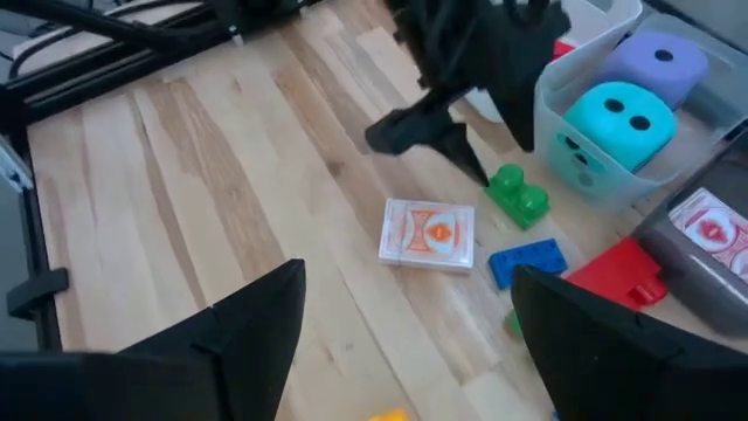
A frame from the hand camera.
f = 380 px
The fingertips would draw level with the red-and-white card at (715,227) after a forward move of 21.6 cm.
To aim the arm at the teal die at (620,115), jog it 21.5 cm to the right and 1.7 cm up.
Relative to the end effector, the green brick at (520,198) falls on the right.
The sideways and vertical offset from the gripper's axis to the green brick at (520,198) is 13.7 cm to the right and 6.6 cm down.
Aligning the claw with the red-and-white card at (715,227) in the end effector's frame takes 29.4 cm to the right and 7.6 cm down.
